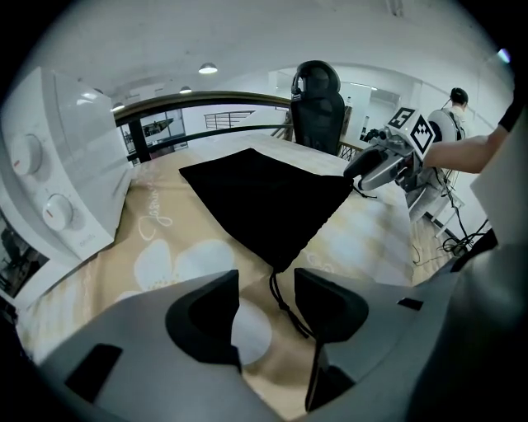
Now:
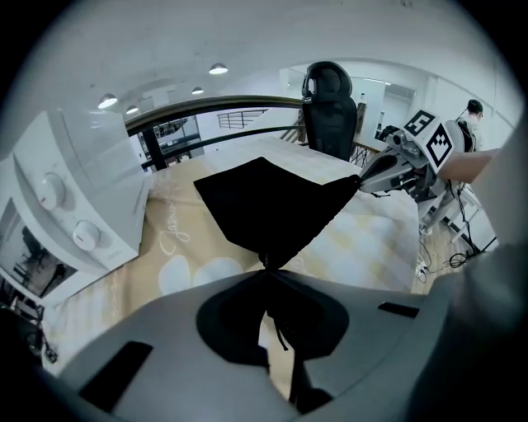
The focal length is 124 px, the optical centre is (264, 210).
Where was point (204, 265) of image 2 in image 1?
[187, 249]
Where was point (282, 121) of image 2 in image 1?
[270, 121]
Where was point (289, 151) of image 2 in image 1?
[279, 145]
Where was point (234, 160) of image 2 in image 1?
[222, 151]
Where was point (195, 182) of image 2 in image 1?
[180, 169]
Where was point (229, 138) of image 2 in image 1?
[217, 133]
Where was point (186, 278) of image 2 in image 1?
[166, 264]
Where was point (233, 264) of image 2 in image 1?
[222, 246]
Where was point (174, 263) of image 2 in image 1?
[153, 249]
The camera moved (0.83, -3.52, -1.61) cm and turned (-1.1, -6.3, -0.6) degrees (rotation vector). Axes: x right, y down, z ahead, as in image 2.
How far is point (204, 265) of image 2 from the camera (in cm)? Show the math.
Same point in image 1: (187, 249)
Lens distortion: too large to triangulate
Depth by eye: about 15.9 cm
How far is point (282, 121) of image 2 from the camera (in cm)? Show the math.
Same point in image 1: (270, 121)
Lens distortion: too large to triangulate
Depth by eye: about 242.6 cm
